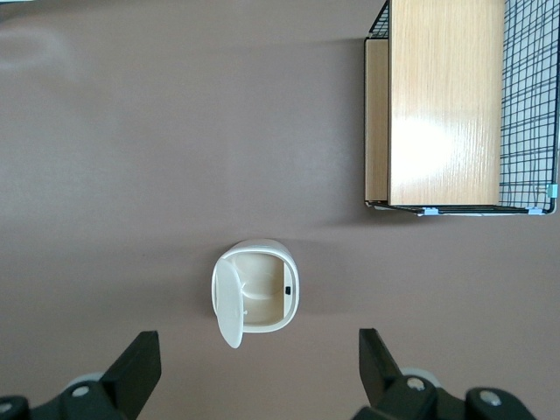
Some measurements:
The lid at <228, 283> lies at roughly 50.9 cm from the camera.
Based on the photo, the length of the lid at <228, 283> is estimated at 12.1 cm.
